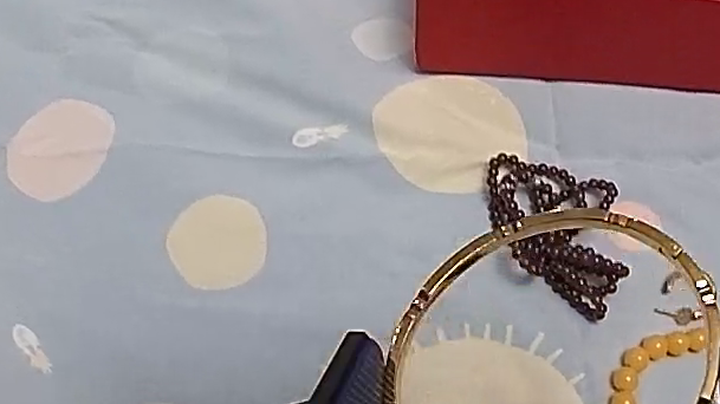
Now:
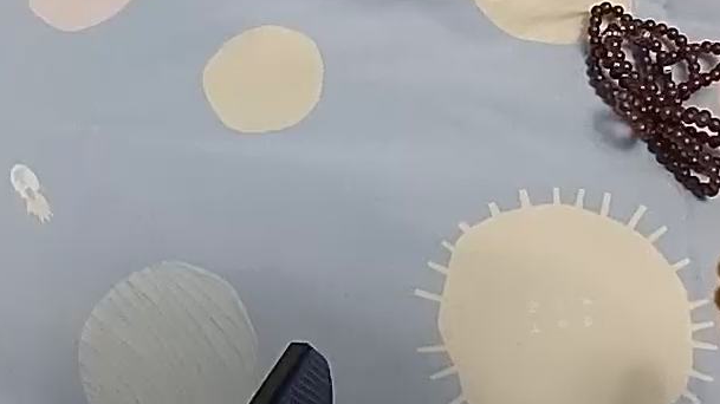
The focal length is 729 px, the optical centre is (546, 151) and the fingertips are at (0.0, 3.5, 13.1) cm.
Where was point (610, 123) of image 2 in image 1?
[510, 263]
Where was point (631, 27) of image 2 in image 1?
[525, 174]
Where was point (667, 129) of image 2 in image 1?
[557, 266]
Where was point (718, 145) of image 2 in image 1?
[602, 276]
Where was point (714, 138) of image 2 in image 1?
[599, 270]
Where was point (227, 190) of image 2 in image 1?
[196, 341]
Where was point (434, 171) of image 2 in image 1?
[366, 315]
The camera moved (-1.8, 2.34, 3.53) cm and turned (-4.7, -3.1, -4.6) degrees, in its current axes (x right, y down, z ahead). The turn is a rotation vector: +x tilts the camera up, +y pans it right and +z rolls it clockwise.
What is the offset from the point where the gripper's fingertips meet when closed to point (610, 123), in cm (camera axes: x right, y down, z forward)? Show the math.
Match in image 1: (510, 263)
Lens distortion: small
Corrected for the turn = (510, 263) rotated by (4.7, 3.1, 4.6) degrees = (543, 201)
Parallax in y = 201 - 123 = 78 px
Pixels from centre = 201 - 151 = 50 px
Depth = (focal length * move down - pixels from centre * move ahead) / parallax = (729 * 2.34 - 50 * 3.53) / 78 = (1705.86 - 176.5) / 78 = 1529.36 / 78 = 19.6 cm
Right of the camera = (x - centre x) * depth / focal length = (610 - 546) * 19.6 / 729 = 1.7 cm
Down from the camera = (y - centre y) * depth / focal length = (123 - 151) * 19.6 / 729 = -0.8 cm
From the fingertips = (right, down, depth) - fingertips = (1.7, -0.8, 19.6) - (0.0, 3.5, 13.1) = (1.7, -4.3, 6.5) cm
If I closed now, would that point be between the fingertips? no
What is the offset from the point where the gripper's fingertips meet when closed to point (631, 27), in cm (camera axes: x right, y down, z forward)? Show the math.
Match in image 1: (525, 174)
Lens distortion: small
Corrected for the turn = (525, 174) rotated by (4.7, 3.1, 4.6) degrees = (565, 114)
Parallax in y = 114 - 27 = 87 px
Pixels from centre = 114 - 151 = -37 px
Depth = (focal length * move down - pixels from centre * move ahead) / parallax = (729 * 2.34 - (-37) * 3.53) / 87 = (1705.86 - (-130.61)) / 87 = 1836.47 / 87 = 21.1 cm
Right of the camera = (x - centre x) * depth / focal length = (631 - 546) * 21.1 / 729 = 2.5 cm
Down from the camera = (y - centre y) * depth / focal length = (27 - 151) * 21.1 / 729 = -3.6 cm
From the fingertips = (right, down, depth) - fingertips = (2.5, -3.6, 21.1) - (0.0, 3.5, 13.1) = (2.5, -7.1, 8.0) cm
If I closed now, would that point be between the fingertips? no
